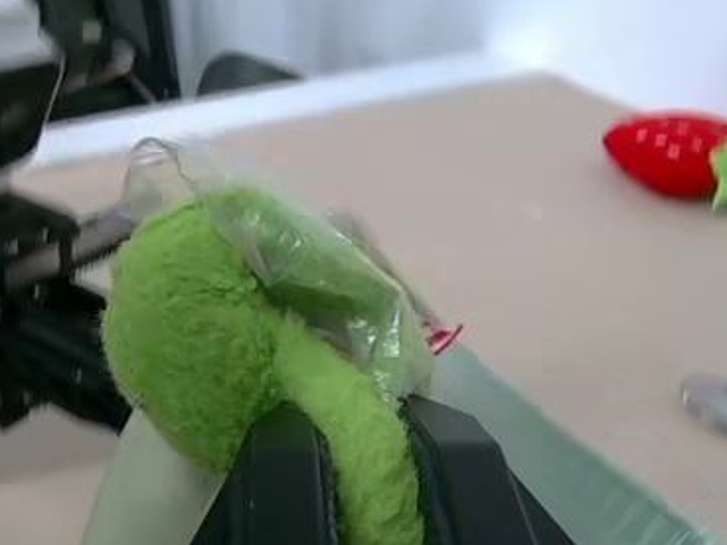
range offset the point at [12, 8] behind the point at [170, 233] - 10 cm.
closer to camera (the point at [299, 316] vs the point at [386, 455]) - The point at [386, 455].
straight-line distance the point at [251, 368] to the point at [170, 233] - 2 cm.
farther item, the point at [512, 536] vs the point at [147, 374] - The point at [147, 374].
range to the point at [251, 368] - 9 cm.
